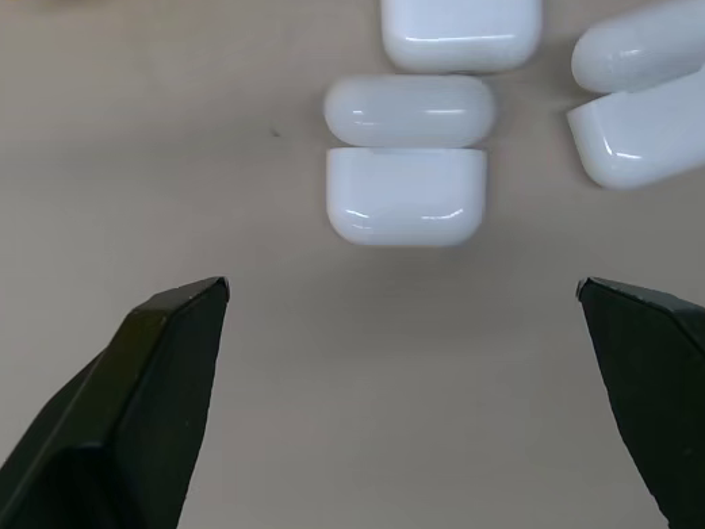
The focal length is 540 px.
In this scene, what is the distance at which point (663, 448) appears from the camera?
0.254 feet

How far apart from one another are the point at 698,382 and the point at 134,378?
7.2 cm

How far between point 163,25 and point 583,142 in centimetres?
13.9

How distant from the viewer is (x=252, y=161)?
17.6 cm

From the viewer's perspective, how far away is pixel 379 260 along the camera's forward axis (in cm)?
17.4

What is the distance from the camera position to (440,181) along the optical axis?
159 mm

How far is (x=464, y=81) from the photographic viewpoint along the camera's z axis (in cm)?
15.2

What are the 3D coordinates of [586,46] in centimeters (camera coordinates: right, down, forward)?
(6.5, -6.1, 14.9)

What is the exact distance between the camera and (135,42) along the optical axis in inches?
6.90

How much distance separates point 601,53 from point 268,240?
11.2cm

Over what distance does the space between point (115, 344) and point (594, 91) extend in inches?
5.72

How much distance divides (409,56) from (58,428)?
13.8 cm

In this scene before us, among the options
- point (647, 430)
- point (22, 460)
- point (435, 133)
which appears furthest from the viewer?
point (435, 133)

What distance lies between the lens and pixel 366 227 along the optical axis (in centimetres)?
16.2

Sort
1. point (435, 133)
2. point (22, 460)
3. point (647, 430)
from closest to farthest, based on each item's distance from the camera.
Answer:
point (22, 460)
point (647, 430)
point (435, 133)

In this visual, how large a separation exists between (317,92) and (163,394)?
128mm

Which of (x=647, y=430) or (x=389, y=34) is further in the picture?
(x=389, y=34)

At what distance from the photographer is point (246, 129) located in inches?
6.92

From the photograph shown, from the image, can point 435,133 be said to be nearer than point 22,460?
No

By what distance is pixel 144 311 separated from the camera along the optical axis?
3.01 inches

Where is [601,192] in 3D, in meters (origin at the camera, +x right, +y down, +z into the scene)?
(0.079, -0.023, 0.169)

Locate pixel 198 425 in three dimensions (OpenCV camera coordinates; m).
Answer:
(-0.025, 0.026, 0.086)
